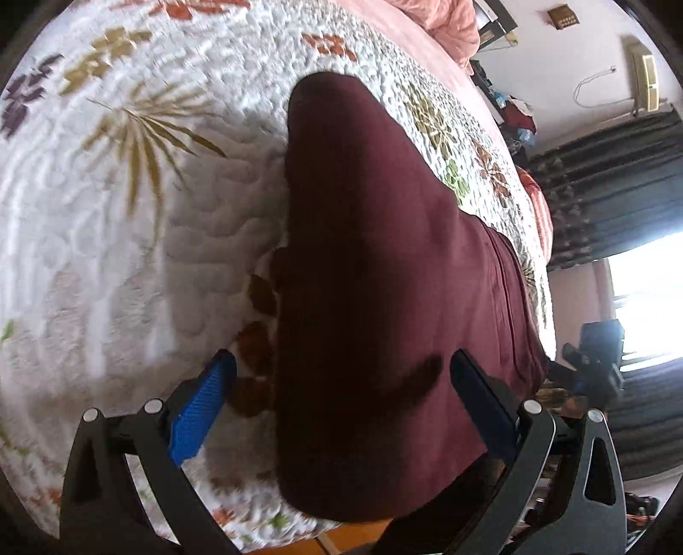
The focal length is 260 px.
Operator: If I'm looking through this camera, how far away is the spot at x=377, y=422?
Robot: Around 0.089 m.
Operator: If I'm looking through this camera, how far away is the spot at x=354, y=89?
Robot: Around 0.105 m.
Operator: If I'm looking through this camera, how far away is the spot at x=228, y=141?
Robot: Around 0.131 m.
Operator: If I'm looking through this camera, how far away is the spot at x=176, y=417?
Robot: Around 0.061 m.
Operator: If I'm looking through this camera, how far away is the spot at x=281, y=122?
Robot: Around 0.157 m.
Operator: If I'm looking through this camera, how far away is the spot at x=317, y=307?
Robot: Around 0.102 m.
